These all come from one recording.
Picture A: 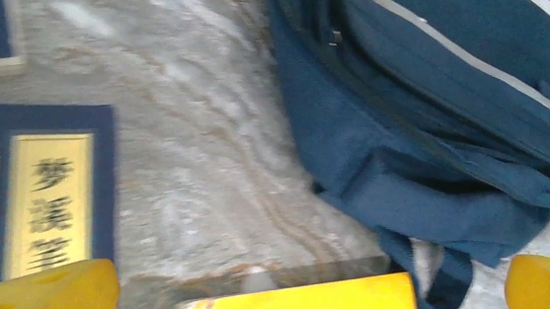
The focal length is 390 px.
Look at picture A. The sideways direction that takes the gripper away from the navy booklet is right.
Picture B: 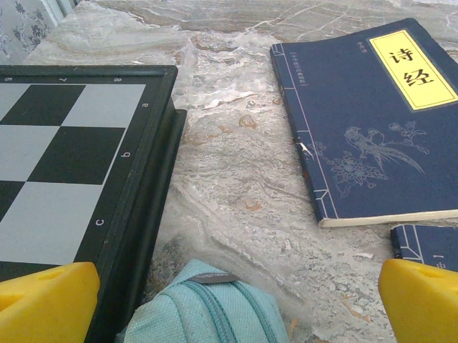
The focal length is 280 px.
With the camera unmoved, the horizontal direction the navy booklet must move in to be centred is left.
